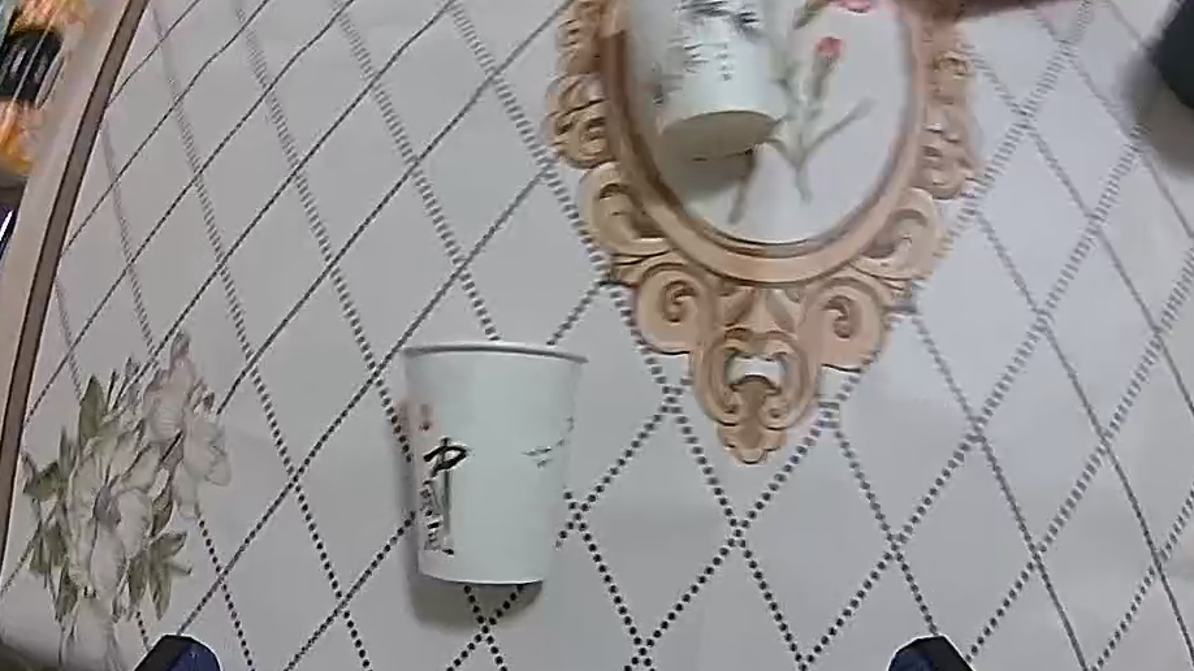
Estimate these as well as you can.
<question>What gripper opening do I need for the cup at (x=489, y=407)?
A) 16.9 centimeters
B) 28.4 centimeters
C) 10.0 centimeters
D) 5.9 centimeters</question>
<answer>D) 5.9 centimeters</answer>
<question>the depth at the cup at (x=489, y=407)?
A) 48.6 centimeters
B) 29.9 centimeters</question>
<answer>B) 29.9 centimeters</answer>
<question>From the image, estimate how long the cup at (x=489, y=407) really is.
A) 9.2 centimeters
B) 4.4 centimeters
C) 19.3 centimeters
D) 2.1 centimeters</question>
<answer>A) 9.2 centimeters</answer>
